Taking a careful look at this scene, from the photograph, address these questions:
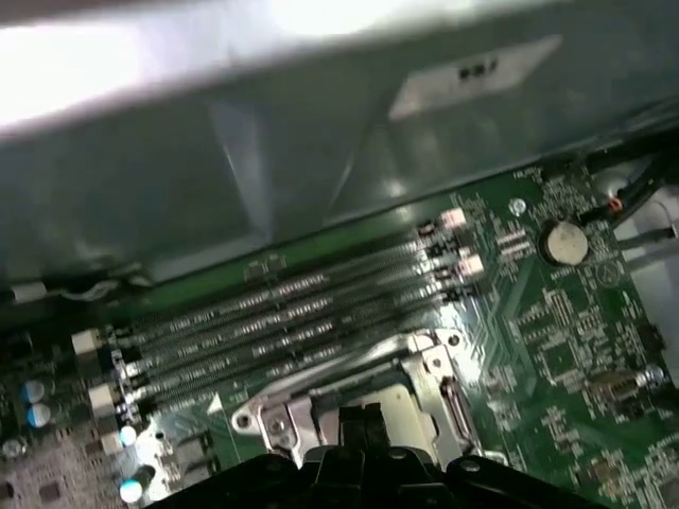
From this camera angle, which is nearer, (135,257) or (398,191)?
(135,257)

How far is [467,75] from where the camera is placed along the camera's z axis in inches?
2.95

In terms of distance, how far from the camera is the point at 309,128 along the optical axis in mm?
76

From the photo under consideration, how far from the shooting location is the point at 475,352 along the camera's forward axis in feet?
0.606

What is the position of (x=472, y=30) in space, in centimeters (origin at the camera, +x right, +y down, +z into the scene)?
(2.0, -3.3, 6.0)

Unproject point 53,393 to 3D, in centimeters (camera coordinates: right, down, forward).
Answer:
(-10.9, 5.2, 16.0)

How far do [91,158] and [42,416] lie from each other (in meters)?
0.134

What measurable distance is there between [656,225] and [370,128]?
0.215 m

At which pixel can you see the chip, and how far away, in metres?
(402, 407), 0.170 metres

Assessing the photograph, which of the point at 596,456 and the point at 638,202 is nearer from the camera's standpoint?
the point at 596,456

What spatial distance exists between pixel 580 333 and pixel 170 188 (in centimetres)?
18.8

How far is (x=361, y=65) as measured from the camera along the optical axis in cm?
6.0

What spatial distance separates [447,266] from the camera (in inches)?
7.06

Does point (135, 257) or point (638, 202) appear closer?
point (135, 257)

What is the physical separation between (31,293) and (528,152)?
18.3 cm

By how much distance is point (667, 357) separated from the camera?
214mm

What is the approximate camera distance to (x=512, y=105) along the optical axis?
10.1 centimetres

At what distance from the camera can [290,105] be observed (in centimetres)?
6.5
